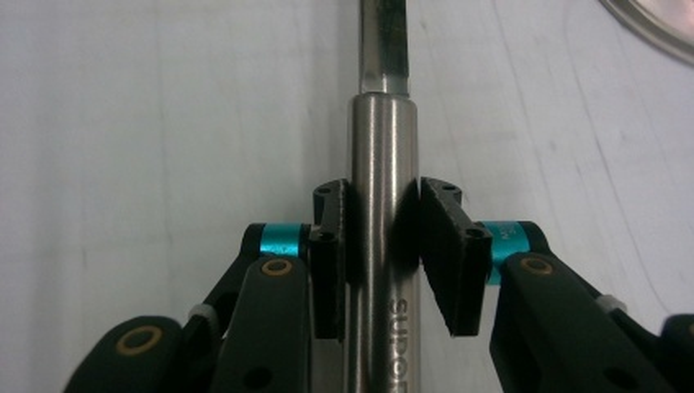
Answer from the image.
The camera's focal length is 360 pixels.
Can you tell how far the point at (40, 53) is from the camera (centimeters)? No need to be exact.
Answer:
11 centimeters
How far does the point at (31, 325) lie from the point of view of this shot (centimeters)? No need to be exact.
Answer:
10 centimeters
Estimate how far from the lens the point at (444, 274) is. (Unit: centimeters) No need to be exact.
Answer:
8 centimeters
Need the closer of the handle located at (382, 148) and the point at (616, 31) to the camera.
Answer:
the handle located at (382, 148)
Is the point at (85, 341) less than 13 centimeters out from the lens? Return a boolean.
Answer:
true
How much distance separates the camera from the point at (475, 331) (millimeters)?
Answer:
74 millimeters
